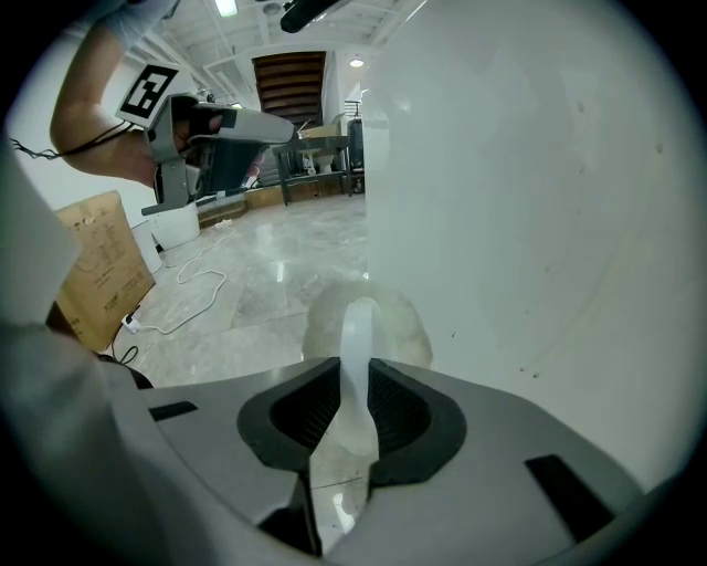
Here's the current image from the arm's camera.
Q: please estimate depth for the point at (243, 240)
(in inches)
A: About 43.3 inches
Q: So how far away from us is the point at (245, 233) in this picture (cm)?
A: About 123.6 centimeters
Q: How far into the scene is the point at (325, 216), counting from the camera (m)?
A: About 1.431 meters
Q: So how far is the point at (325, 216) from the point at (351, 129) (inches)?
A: About 89.2 inches
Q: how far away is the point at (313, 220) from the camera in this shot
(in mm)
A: About 1340 millimeters
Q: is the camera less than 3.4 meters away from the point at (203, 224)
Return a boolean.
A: True
